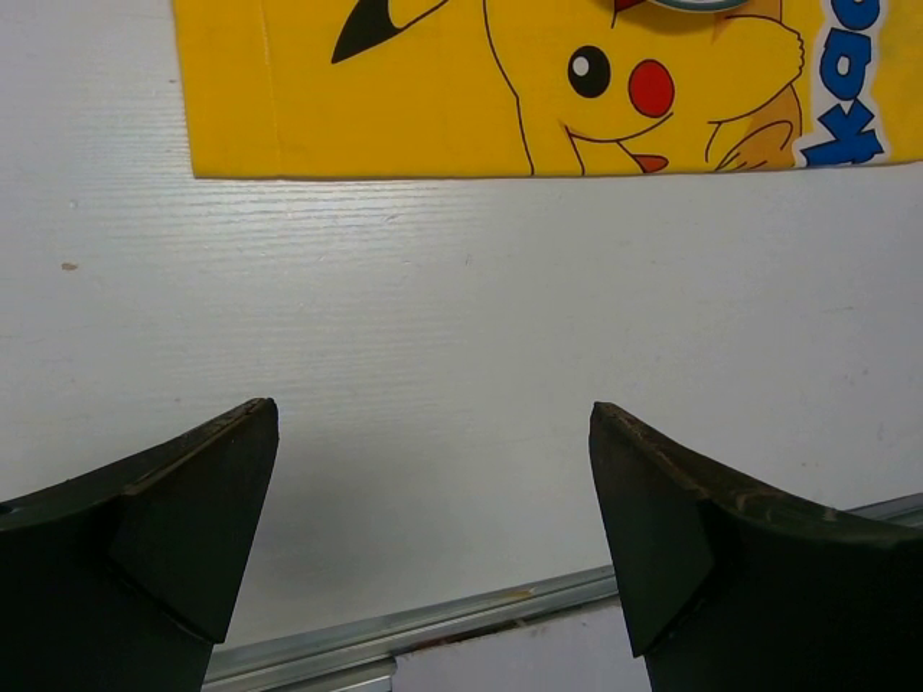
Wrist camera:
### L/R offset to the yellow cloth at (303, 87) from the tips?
Left: 7.2 cm.

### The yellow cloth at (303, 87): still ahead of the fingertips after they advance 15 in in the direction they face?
Nope.

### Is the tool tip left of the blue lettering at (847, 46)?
Yep.

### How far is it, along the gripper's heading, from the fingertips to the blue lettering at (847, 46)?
~33.2 cm.

